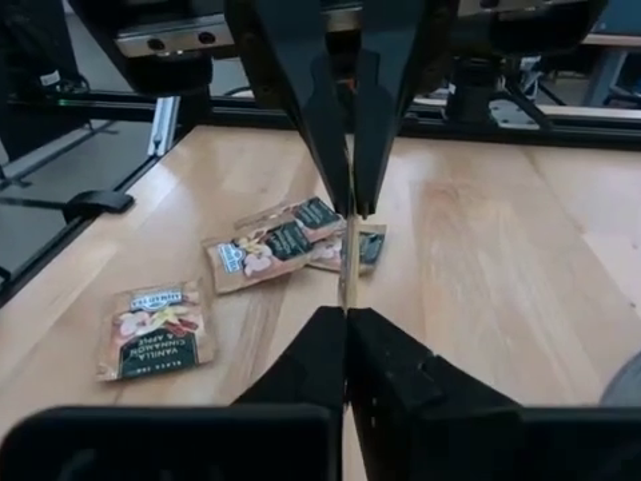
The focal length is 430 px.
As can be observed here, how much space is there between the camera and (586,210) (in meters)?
0.411

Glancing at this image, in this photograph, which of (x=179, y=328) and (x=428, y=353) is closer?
(x=428, y=353)

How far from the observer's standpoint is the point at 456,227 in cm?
37.9

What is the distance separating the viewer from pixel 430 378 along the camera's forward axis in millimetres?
67

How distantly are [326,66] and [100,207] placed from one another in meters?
0.315

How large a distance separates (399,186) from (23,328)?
1.112ft

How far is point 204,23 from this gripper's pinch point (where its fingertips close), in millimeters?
118

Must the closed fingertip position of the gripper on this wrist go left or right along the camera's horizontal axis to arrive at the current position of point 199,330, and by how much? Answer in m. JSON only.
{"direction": "left", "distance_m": 0.079}

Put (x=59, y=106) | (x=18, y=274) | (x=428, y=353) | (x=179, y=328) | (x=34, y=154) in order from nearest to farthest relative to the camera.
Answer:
(x=428, y=353)
(x=179, y=328)
(x=18, y=274)
(x=59, y=106)
(x=34, y=154)

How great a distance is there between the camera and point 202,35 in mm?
159

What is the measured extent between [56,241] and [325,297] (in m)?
0.224

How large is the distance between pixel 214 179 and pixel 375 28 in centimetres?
33.2

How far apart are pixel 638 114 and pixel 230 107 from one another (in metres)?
0.556

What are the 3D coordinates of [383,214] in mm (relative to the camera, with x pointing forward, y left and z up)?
(393, -56, 23)

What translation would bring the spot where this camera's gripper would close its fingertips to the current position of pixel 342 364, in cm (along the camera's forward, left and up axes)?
(-3.7, 0.2, -0.2)

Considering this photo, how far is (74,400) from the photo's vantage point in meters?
0.220

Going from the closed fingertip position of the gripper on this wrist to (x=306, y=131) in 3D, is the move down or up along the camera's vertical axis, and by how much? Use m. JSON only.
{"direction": "up", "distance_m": 0.052}

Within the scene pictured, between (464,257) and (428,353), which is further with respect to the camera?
(464,257)

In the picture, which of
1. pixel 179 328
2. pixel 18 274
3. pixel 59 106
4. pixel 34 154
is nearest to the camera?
pixel 179 328

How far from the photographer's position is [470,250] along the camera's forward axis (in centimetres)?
35.0

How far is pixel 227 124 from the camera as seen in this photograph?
0.572m

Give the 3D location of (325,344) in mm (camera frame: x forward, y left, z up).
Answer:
(80, -1, -19)

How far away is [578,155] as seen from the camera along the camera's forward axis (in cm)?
52.4

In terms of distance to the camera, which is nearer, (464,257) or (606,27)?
(464,257)

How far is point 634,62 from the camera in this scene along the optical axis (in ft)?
8.691

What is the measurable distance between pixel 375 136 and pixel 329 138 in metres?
0.014

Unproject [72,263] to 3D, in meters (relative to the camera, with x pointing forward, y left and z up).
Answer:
(0.316, 0.187, -0.018)
